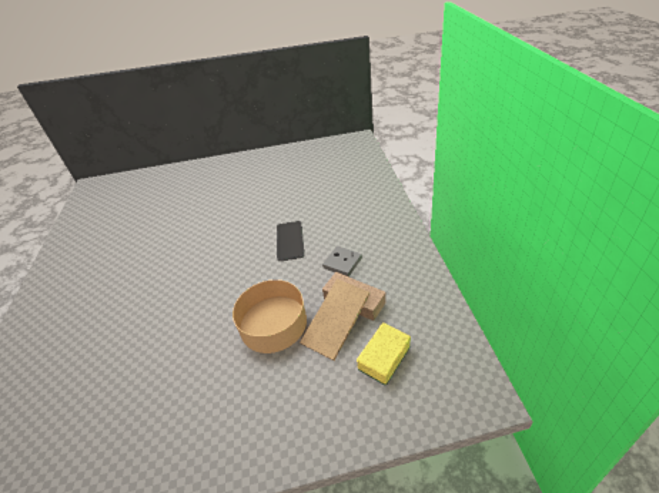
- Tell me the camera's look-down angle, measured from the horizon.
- 43°
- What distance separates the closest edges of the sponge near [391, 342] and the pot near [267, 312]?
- 14 cm
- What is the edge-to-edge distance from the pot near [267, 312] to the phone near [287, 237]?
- 11 cm
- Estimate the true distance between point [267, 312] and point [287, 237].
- 24 cm
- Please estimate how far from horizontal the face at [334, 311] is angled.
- 17°
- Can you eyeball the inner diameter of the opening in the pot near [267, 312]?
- 14 cm
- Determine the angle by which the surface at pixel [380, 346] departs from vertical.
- 90°
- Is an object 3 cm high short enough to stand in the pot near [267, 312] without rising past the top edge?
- yes
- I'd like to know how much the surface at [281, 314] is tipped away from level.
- 0°
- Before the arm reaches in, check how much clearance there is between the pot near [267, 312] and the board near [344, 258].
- 11 cm
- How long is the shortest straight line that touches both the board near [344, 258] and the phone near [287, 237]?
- 7 cm
